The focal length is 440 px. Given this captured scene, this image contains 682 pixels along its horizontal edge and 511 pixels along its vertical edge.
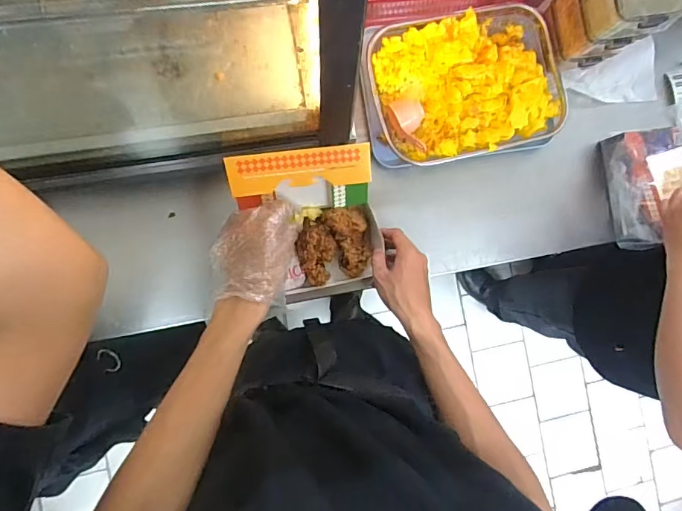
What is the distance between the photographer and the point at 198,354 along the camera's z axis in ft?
1.64

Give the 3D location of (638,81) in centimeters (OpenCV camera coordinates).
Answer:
(51.8, -30.3, 71.4)

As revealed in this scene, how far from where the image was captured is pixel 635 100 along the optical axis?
2.324 ft

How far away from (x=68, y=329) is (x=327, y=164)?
32.6cm

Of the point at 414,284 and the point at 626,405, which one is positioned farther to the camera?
the point at 626,405

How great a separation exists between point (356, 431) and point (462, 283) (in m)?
1.23

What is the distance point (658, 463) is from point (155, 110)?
196.3 cm

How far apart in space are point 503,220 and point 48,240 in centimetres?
60.6

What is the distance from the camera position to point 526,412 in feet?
5.28

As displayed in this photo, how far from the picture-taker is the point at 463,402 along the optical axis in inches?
20.12

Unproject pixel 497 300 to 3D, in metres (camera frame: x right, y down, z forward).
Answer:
(0.518, 0.145, 1.432)

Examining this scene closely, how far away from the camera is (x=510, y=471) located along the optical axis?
1.525 feet

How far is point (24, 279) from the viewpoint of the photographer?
11.43 inches

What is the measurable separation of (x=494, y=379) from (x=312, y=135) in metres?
1.35

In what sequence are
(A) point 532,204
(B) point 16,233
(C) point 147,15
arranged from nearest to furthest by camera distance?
(B) point 16,233 → (C) point 147,15 → (A) point 532,204

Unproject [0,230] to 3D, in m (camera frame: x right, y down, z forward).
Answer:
(-0.192, -0.015, 0.268)

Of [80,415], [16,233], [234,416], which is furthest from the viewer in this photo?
[80,415]

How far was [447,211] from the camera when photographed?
0.69 m

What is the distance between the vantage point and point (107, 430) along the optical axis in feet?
2.24

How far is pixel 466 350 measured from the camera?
1.59 m

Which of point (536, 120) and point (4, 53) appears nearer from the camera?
point (4, 53)

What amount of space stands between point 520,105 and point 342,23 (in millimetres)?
405

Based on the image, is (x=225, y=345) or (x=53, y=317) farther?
(x=225, y=345)
